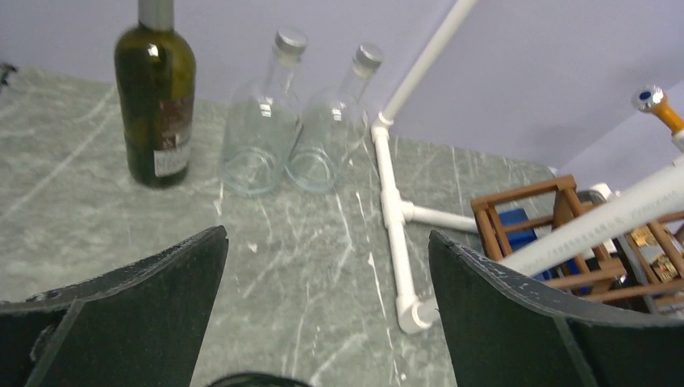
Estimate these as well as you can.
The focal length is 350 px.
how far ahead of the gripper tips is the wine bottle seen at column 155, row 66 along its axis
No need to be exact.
About 0.22 m along the axis.
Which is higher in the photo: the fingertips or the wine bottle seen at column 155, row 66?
The wine bottle seen at column 155, row 66 is higher in the photo.
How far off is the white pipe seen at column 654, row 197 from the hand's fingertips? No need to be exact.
approx 0.24 m
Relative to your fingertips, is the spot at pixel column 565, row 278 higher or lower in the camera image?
The spot at pixel column 565, row 278 is lower in the camera image.
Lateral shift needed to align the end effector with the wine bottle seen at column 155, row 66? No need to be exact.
Approximately 0.17 m left.
